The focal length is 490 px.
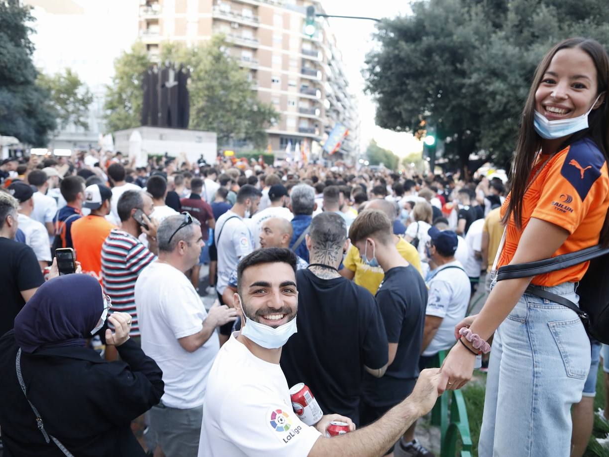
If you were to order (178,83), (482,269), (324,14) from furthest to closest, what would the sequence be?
(178,83), (324,14), (482,269)

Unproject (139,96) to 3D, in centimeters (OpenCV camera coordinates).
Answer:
(-1676, -1341, 5077)

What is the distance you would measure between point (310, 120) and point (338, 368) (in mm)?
77967

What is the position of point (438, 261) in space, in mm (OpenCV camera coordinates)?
(1308, 324, 4801)

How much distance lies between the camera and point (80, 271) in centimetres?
315

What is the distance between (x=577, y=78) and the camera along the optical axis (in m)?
1.92

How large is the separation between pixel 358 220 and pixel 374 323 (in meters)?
0.93

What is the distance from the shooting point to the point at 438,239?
462 centimetres

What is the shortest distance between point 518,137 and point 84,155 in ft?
66.4

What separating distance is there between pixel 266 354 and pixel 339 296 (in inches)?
40.8

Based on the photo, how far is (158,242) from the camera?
368cm

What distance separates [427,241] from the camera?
6267mm

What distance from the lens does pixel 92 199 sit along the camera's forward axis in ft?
16.1

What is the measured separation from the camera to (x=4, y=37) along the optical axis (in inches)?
252

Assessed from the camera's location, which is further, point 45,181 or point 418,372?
point 45,181

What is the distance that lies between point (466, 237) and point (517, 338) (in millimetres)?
5431

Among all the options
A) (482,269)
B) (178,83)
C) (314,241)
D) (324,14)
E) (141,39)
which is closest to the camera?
(314,241)

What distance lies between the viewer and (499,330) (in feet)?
7.17

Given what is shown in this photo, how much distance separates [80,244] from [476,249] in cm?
504

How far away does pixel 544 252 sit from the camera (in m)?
1.81

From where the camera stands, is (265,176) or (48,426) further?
(265,176)

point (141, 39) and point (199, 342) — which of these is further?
point (141, 39)

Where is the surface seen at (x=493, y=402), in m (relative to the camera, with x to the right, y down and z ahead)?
(0.87, 0.80, 2.25)
